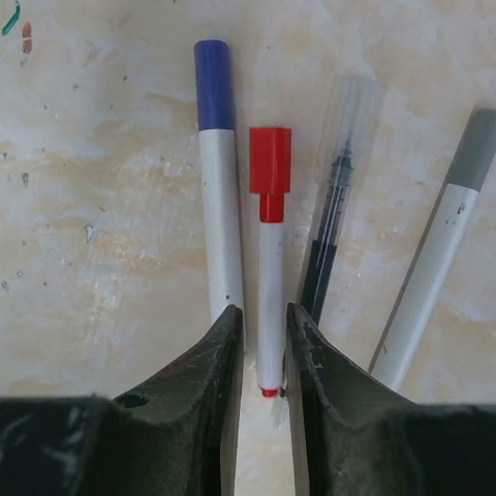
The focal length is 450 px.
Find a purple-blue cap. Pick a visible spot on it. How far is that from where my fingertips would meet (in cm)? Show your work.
Where the fingertips would meet: at (266, 313), depth ≈ 14.9 cm
Purple-blue cap: at (215, 105), depth ≈ 15.8 cm
Forward = object depth − fingertip depth = 15.8 − 14.9 = 0.9 cm
Right of the fingertips ≈ -1.8 cm
Down from the fingertips ≈ -7.2 cm
Straight-line distance = √(forward² + right² + down²) = √(0.9² + (-1.8)² + (-7.2)²) = 7.5 cm
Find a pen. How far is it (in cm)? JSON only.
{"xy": [270, 138], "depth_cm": 15.4}
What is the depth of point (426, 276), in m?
0.176
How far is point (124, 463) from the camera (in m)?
0.036
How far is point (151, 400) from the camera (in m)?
0.071
